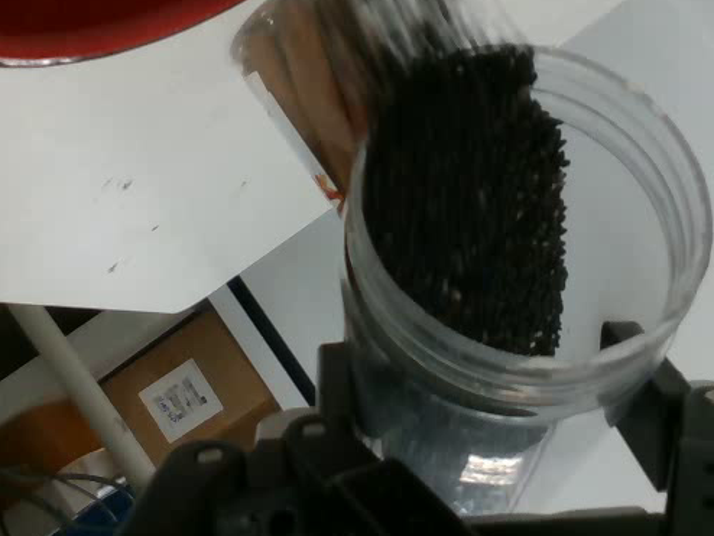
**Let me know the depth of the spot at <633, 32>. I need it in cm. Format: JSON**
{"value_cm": 107.6}

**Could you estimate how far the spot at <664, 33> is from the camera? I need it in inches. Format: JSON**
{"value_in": 42.2}

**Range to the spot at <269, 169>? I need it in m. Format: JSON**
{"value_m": 0.608}

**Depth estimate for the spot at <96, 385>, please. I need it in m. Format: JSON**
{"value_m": 1.208}

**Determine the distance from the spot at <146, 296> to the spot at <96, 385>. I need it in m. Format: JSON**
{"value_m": 0.546}

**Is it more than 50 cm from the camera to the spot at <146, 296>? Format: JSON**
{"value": true}

